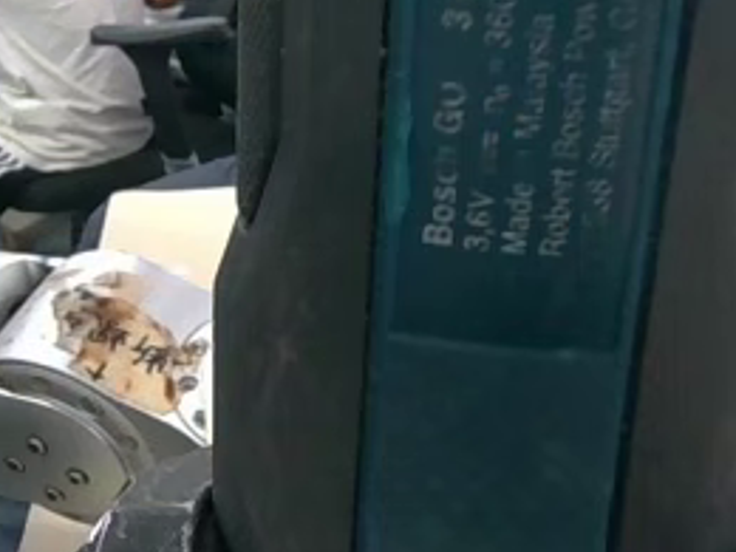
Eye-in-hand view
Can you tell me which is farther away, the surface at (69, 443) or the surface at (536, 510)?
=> the surface at (69, 443)
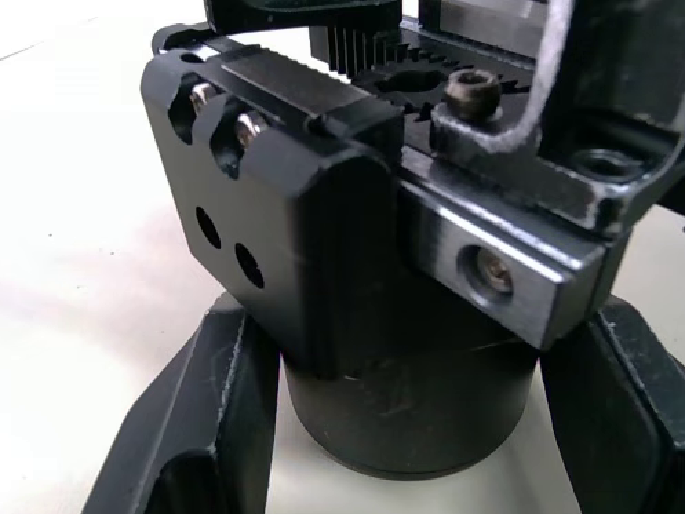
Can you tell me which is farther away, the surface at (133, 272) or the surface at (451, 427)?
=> the surface at (133, 272)
